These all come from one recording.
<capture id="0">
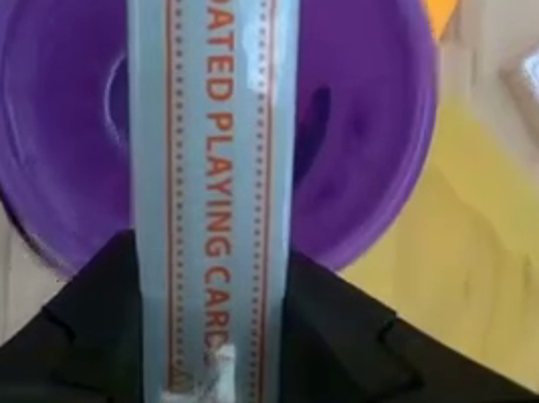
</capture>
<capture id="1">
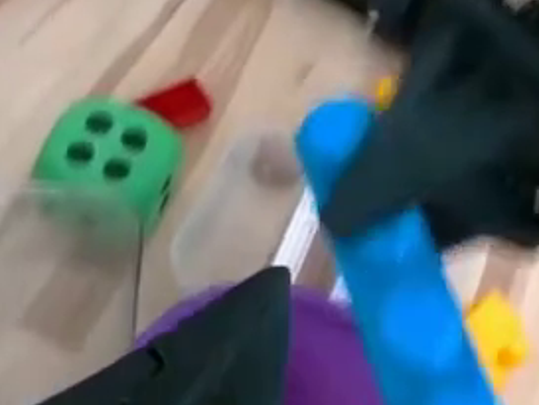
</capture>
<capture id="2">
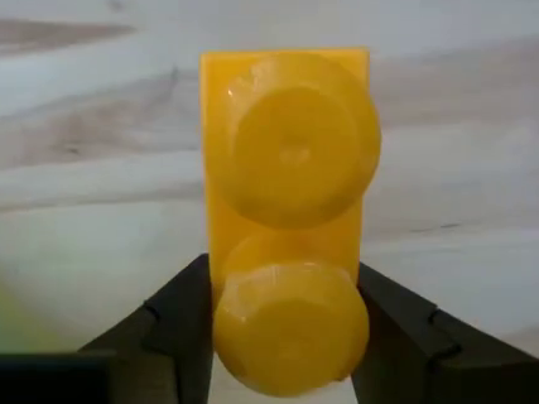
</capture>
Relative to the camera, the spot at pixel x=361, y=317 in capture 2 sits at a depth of 75 mm.
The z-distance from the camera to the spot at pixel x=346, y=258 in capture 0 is 254 mm.
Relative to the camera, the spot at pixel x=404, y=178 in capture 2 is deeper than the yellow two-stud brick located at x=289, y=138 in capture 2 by 93 mm.
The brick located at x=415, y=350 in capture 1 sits 181 mm from the camera.
